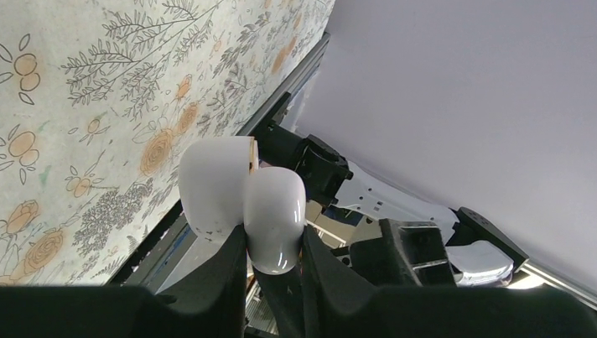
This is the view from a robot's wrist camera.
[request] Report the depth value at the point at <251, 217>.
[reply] about 12.8 cm
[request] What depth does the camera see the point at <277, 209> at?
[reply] about 12.4 cm
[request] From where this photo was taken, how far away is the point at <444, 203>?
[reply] about 93.0 cm
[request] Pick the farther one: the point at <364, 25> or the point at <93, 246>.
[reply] the point at <364, 25>
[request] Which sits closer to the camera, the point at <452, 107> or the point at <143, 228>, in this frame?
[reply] the point at <143, 228>
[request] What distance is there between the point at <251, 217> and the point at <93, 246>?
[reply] about 19.0 cm
